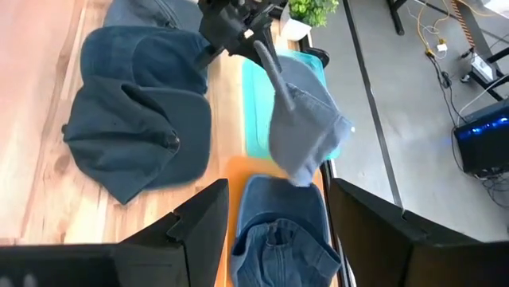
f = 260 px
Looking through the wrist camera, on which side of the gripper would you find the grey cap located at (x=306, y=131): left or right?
Right.
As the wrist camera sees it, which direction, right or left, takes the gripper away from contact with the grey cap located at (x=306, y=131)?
Left.
